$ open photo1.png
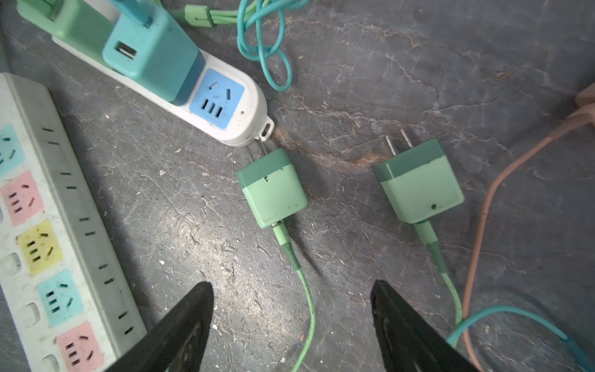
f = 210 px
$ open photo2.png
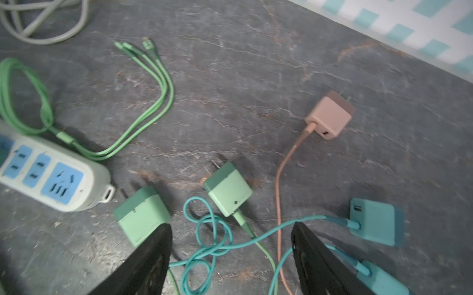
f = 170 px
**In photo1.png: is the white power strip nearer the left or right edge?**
Left.

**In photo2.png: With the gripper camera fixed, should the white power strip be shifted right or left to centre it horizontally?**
Right.

